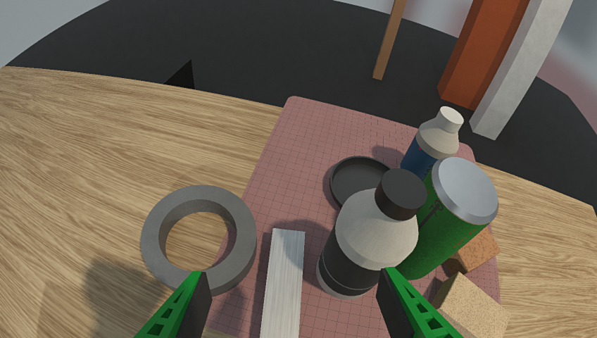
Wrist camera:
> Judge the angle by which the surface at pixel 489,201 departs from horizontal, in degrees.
~0°.
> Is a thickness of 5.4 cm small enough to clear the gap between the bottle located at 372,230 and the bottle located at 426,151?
Yes.
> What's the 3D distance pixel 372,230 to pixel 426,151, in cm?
~16.7 cm.
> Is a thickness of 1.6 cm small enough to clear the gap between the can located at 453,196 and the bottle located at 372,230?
No.
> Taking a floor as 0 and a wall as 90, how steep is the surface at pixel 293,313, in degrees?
~0°.
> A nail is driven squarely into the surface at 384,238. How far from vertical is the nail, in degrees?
~58°.
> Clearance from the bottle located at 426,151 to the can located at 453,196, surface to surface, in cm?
~5.4 cm.
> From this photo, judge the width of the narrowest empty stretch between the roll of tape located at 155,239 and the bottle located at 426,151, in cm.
~19.2 cm.
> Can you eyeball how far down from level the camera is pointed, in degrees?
~49°.
